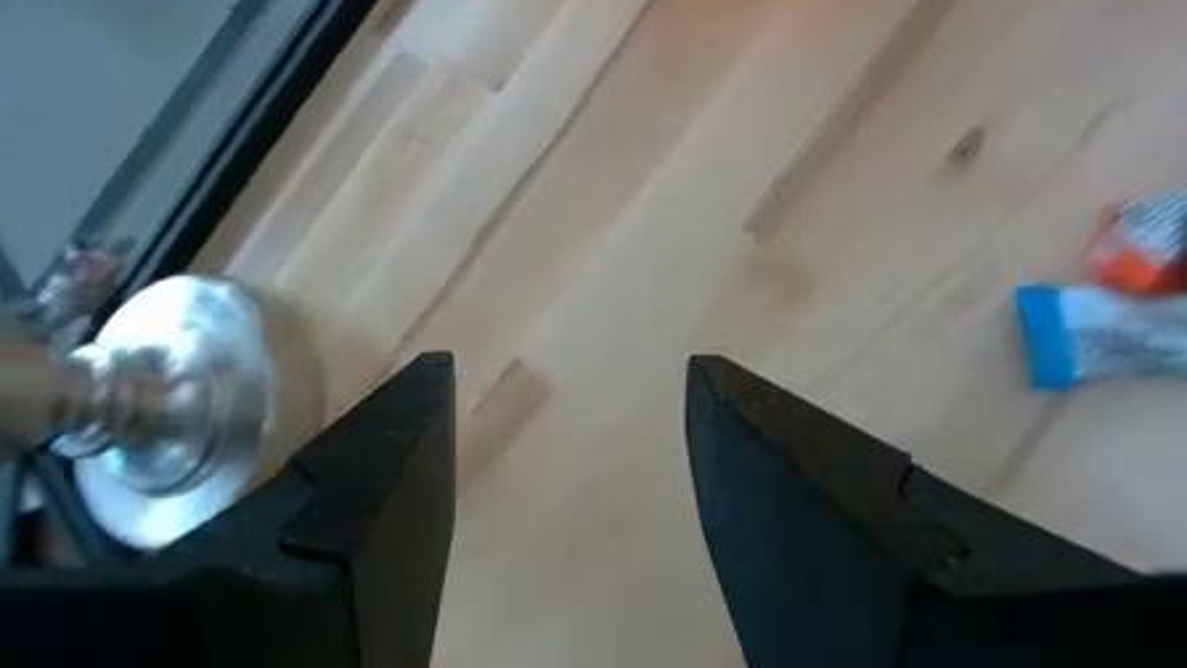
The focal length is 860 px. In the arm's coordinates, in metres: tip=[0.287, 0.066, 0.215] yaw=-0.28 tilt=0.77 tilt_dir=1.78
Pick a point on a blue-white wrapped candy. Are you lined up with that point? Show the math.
Blue-white wrapped candy: at (1175, 330)
Where the gripper would land, going straight down: (791, 473)
Offset right in the image ≈ 0.116 m
Offset up in the image ≈ 0.038 m
Image right, in the arm's axes = (cos(yaw), sin(yaw)) = (cos(-0.28), sin(-0.28)) = (0.961, -0.276)
Image up, in the arm's axes = (-sin(yaw), cos(yaw)) = (0.276, 0.961)
Move = offset right × image right + offset up × image up = 0.116 × (0.961, -0.276) + 0.038 × (0.276, 0.961) = (0.122, 0.005) m
Goal = tip + move = (0.287, 0.066) + (0.122, 0.005) = (0.409, 0.071) m
Length of the move = √(0.122² + 0.005²) = 0.122 m
Lined up (within 0.02 m)? 0.122 ≥ 0.02, so no
